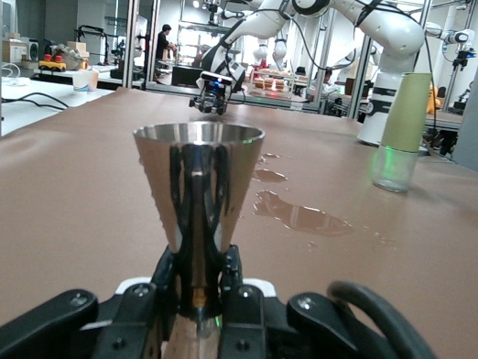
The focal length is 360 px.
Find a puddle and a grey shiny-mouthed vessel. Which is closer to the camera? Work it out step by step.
Puddle: pixel (298, 217), depth ≈ 51.8 cm
Grey shiny-mouthed vessel: pixel (199, 164), depth ≈ 10.4 cm
Compare the depths: 10.4 < 51.8
Closer: grey shiny-mouthed vessel
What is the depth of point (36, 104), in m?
1.115
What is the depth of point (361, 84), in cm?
181.0
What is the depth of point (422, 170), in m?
0.907
